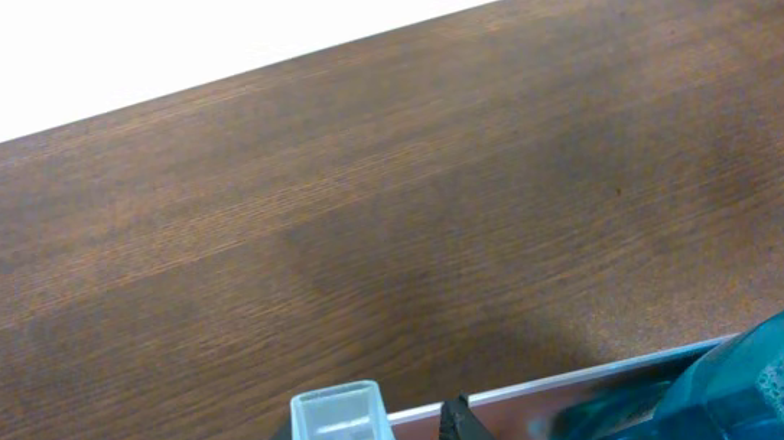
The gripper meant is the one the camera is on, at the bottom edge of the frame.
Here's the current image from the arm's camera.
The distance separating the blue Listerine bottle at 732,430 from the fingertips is 0.079 m.
